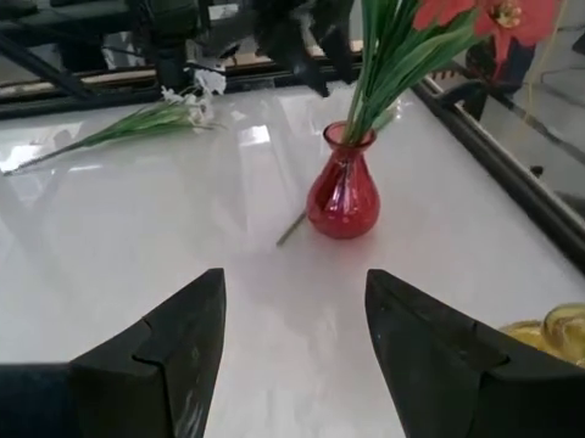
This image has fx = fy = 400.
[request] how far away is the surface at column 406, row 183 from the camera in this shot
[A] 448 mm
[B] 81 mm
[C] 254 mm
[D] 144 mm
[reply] A
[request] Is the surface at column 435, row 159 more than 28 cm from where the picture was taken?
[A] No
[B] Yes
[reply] B
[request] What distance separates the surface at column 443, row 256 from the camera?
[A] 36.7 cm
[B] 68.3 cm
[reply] A
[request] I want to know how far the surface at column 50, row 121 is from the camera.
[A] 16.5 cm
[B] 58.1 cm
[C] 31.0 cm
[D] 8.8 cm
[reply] B
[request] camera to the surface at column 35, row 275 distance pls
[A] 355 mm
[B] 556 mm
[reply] A
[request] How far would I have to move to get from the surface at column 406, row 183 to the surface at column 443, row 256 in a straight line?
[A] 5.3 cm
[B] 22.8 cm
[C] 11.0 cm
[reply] C
